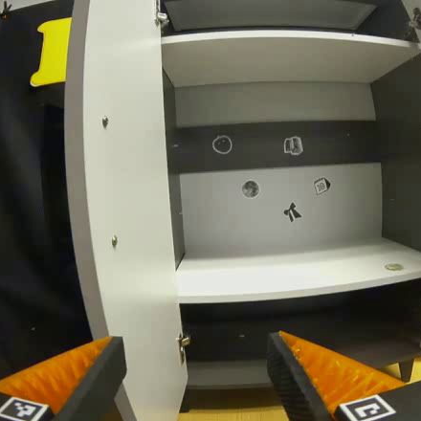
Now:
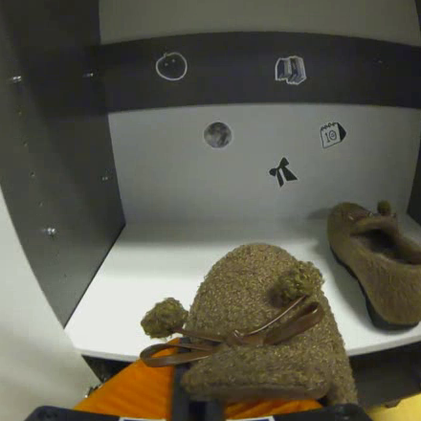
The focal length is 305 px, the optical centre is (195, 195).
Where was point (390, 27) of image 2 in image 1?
[355, 109]
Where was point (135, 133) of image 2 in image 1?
[197, 187]
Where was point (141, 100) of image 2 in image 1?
[202, 166]
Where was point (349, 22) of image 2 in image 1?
[327, 112]
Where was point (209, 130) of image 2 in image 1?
[245, 186]
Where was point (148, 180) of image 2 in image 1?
[205, 218]
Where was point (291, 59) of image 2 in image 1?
[293, 139]
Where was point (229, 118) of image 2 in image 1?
[257, 177]
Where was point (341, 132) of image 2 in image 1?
[327, 183]
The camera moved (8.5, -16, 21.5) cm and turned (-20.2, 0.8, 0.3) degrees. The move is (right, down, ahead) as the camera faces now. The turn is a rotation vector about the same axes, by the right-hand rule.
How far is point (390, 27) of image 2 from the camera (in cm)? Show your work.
In image 1: (355, 109)
Lens distortion: too large to triangulate
Depth ~ 32.3 cm
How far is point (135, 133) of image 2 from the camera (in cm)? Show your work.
In image 1: (197, 187)
Lens distortion: too large to triangulate
Depth ~ 43.6 cm
